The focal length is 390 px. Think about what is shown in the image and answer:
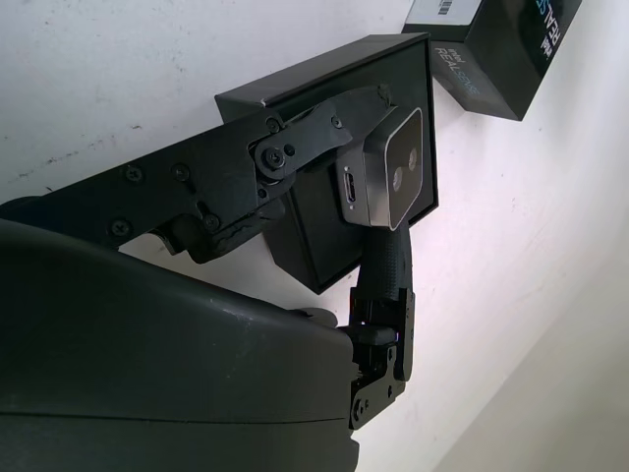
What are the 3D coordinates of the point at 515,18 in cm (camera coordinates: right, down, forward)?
(9.3, -10.6, 18.5)

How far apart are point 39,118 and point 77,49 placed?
24 mm

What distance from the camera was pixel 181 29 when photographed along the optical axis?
0.13 m

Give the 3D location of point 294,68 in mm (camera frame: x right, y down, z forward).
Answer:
(-12, -68, 156)

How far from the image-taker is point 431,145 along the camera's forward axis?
0.18m

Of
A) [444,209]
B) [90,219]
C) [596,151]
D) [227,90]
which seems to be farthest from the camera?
[596,151]

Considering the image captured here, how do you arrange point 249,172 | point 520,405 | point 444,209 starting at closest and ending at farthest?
point 249,172 < point 444,209 < point 520,405

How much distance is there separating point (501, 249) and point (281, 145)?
0.35 metres

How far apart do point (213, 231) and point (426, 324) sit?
28.8cm

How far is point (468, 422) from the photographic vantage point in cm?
54.6

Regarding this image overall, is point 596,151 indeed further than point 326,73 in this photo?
Yes

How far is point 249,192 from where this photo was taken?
86 mm

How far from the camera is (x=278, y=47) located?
0.16m

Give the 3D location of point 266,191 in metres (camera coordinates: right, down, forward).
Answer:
(-0.013, -0.011, 0.090)

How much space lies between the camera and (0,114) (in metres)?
0.11

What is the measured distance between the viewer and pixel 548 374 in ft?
2.56

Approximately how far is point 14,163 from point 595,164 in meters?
0.56

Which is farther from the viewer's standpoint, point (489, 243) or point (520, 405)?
point (520, 405)

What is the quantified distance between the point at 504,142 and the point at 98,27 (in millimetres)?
282

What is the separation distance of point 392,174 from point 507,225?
0.29 meters

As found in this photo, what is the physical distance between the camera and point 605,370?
0.84 meters

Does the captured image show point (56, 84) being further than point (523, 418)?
No

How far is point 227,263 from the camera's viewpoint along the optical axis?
18.0cm
